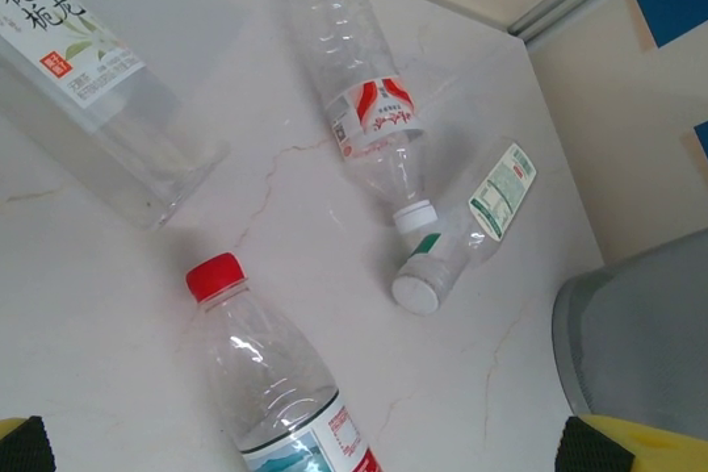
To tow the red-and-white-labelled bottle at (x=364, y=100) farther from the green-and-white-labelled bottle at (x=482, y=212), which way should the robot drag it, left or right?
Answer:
Left
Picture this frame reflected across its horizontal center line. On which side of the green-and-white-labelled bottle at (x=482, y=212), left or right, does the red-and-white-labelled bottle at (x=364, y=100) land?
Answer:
Left
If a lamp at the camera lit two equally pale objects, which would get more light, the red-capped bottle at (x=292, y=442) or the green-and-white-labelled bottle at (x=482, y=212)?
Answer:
The red-capped bottle
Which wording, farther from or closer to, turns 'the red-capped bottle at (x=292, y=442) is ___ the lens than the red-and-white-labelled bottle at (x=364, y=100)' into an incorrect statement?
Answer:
Farther from
